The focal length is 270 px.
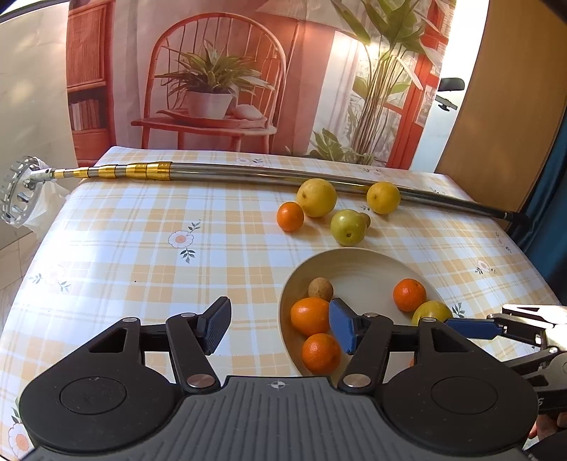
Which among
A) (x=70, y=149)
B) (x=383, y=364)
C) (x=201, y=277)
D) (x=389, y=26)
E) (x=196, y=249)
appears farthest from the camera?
(x=70, y=149)

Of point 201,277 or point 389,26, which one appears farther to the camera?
point 389,26

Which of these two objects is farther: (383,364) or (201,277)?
(201,277)

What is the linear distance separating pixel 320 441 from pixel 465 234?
53.9 cm

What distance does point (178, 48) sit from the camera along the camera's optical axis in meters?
0.566

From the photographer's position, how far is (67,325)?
0.190 metres

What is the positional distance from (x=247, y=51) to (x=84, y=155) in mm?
661

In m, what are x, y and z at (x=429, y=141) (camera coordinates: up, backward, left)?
(0.478, -1.073, -0.731)

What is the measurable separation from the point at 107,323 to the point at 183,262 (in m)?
0.109

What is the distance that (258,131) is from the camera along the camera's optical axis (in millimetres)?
778

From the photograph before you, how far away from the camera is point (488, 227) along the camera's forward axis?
48.6 centimetres

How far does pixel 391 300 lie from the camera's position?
28.0cm

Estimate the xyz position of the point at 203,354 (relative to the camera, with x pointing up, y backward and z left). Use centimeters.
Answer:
(-3.5, -7.3, 2.3)

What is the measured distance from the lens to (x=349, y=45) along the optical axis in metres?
0.595

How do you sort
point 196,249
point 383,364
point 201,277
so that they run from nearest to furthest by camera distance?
point 383,364 → point 201,277 → point 196,249

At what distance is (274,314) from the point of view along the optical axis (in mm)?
253

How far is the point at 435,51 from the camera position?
57.5 centimetres

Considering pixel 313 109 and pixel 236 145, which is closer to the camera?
pixel 313 109

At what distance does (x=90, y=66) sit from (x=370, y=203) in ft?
2.903

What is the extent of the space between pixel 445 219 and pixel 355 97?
0.479 metres

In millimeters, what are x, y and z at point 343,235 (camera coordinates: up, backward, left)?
(6, -330, -82)

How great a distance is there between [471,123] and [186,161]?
77.1 cm

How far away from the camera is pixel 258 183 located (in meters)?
0.423
